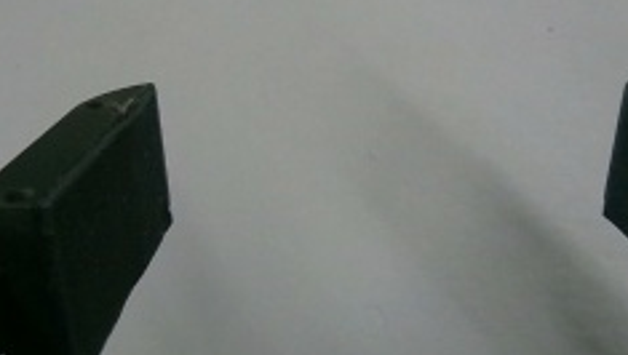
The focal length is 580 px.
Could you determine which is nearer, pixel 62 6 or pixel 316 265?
pixel 316 265

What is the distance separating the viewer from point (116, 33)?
0.663 feet

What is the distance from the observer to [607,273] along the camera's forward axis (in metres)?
0.13

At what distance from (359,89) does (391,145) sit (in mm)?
20

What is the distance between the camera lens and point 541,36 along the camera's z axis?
0.498 ft

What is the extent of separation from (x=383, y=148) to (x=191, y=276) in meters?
0.06

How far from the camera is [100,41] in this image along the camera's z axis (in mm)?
203

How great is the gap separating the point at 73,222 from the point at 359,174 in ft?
0.30

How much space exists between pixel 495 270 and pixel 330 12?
92 millimetres

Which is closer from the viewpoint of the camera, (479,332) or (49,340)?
(49,340)

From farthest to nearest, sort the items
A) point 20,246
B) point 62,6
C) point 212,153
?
point 62,6 > point 212,153 > point 20,246

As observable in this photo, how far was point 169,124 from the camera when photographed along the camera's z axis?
7.08 inches

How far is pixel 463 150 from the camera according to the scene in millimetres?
147

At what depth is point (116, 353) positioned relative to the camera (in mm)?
158

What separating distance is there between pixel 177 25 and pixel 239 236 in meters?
0.08

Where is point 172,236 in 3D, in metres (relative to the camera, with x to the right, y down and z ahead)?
(-0.039, 0.016, 0.165)

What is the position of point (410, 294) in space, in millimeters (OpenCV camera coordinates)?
(23, 27, 139)

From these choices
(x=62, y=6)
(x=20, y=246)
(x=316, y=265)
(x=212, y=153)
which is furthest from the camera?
(x=62, y=6)

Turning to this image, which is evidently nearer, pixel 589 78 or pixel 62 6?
pixel 589 78

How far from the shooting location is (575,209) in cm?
13.3

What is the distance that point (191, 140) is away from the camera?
0.17 m

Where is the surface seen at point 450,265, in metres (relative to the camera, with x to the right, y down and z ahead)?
(0.032, 0.021, 0.138)

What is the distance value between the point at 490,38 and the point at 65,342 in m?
0.13
